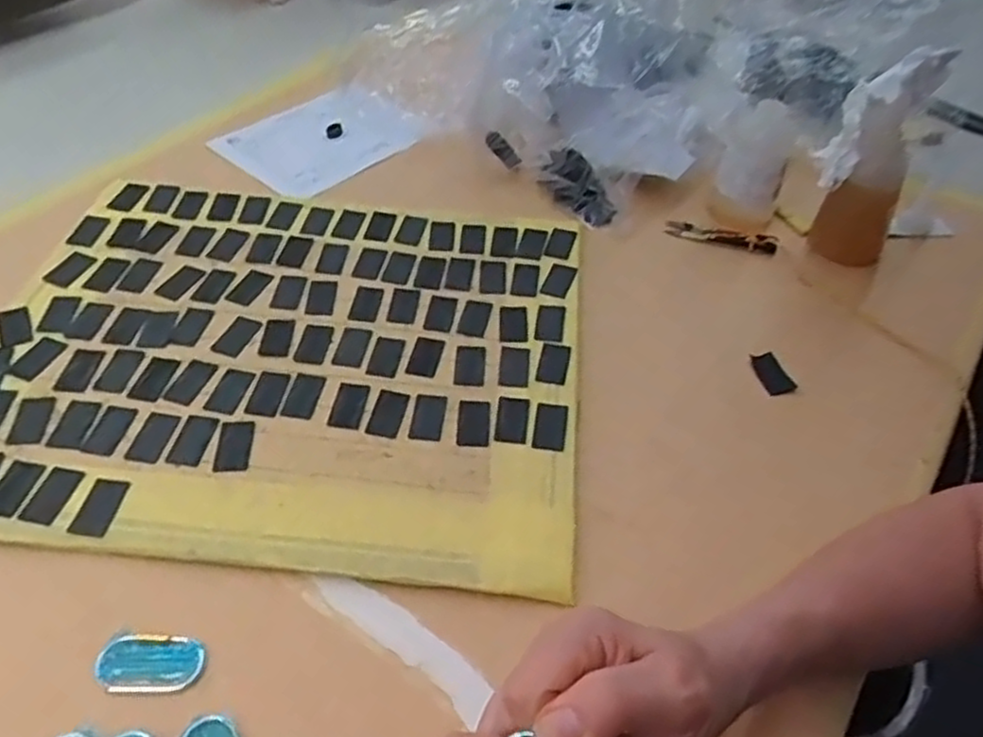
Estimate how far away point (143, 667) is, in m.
0.42
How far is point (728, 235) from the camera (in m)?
0.70
